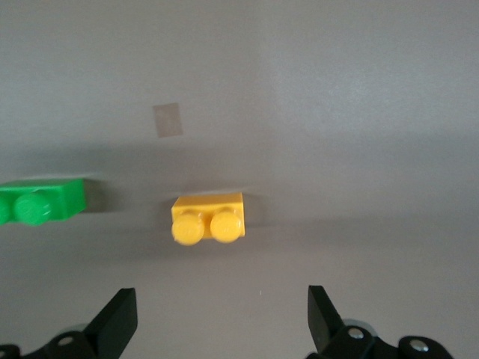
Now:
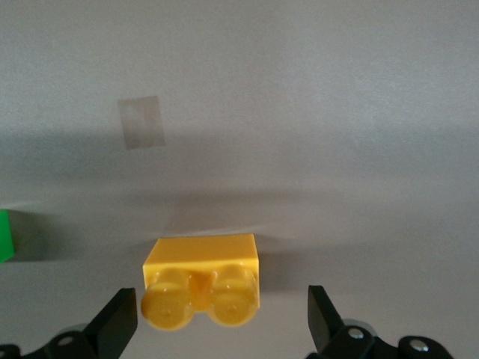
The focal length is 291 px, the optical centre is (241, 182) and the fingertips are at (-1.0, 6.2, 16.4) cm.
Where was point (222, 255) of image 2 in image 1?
[220, 202]
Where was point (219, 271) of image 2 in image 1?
[218, 210]
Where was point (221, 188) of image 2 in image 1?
[220, 163]
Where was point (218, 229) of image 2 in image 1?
[218, 190]
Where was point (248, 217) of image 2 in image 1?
[238, 181]
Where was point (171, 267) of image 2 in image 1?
[188, 208]
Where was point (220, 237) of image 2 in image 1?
[219, 195]
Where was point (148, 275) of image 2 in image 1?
[174, 212]
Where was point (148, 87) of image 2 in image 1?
[171, 97]
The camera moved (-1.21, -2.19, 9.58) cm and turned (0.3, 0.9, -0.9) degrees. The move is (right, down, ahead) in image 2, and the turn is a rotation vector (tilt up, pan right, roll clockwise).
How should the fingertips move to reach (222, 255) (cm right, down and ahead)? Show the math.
Match in image 1: (220, 202)
Lens distortion: small
Without the rotation = (220, 202) rotated by (-0.3, -0.9, 0.9) degrees = (215, 203)
Shift in y = 203 − 255 = -52 px
Pixels from centre = 203 − 182 = 21 px
Depth = (focal length × move down − pixels from centre × move ahead) ÷ shift = (291 × (-2.19) − 21 × 9.58) ÷ (-52) = (-637.29 − 201.18) ÷ (-52) = -838.47 ÷ (-52) = 16.1 cm
Right of the camera = (x − centre x) × depth ÷ focal length = (222 − 241) × 16.1 ÷ 291 = -1.1 cm
Down from the camera = (y − centre y) × depth ÷ focal length = (255 − 182) × 16.1 ÷ 291 = 4.0 cm
Offset = (right, down, depth) − fingertips = (-1.1, 4.0, 16.1) − (-1.0, 6.2, 16.4) = (-0.1, -2.2, -0.3) cm
Would the fingertips close on that exact spot? no
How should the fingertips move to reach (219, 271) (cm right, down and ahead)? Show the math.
Match in image 1: (218, 210)
Lens distortion: small
Without the rotation = (218, 210) rotated by (-0.3, -0.9, 0.9) degrees = (213, 211)
Shift in y = 211 − 271 = -60 px
Pixels from centre = 211 − 182 = 29 px
Depth = (focal length × move down − pixels from centre × move ahead) ÷ shift = (291 × (-2.19) − 29 × 9.58) ÷ (-60) = (-637.29 − 277.82) ÷ (-60) = -915.11 ÷ (-60) = 15.3 cm
Right of the camera = (x − centre x) × depth ÷ focal length = (219 − 241) × 15.3 ÷ 291 = -1.2 cm
Down from the camera = (y − centre y) × depth ÷ focal length = (271 − 182) × 15.3 ÷ 291 = 4.7 cm
Offset = (right, down, depth) − fingertips = (-1.2, 4.7, 15.3) − (-1.0, 6.2, 16.4) = (-0.2, -1.5, -1.1) cm
Would the fingertips close on that exact spot? maybe
